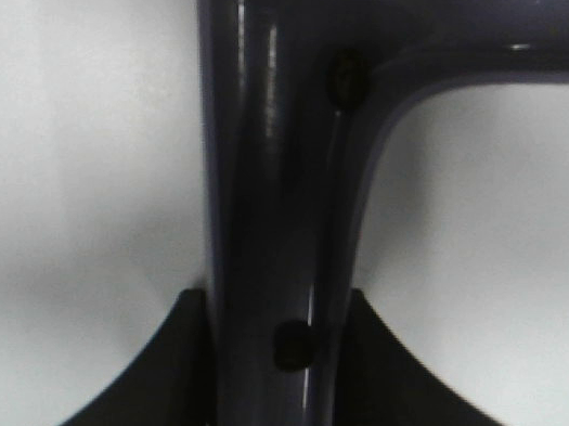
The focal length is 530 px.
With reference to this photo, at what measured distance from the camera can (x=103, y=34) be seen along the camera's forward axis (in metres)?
0.096

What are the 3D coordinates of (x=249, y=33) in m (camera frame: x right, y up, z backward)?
(-0.006, 0.033, -0.096)

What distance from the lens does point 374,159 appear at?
0.112m

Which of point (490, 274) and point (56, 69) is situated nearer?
point (56, 69)

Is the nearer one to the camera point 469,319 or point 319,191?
point 319,191

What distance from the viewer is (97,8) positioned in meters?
0.094

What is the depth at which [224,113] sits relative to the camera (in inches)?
4.01

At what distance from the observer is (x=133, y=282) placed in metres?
0.118

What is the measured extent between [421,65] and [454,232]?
0.126 feet

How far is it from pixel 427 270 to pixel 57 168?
3.27 inches

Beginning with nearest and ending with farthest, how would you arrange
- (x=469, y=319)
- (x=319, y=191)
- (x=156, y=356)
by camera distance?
(x=156, y=356)
(x=319, y=191)
(x=469, y=319)

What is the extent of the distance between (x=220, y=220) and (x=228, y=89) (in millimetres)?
27

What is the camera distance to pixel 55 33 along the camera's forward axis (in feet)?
0.313

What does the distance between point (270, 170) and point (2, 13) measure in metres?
0.056

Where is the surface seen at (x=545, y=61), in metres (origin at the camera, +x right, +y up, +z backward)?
(0.051, 0.030, -0.107)

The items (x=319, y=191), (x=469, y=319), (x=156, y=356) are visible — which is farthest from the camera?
(x=469, y=319)

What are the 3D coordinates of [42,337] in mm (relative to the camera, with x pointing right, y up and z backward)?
(-55, -28, -121)

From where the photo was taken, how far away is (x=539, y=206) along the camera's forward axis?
0.120m

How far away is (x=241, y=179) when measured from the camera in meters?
0.106

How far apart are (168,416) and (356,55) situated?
69mm

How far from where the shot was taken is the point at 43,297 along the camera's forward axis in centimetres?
11.7

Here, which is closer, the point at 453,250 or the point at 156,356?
the point at 156,356

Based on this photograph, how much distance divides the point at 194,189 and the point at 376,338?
1.83 inches
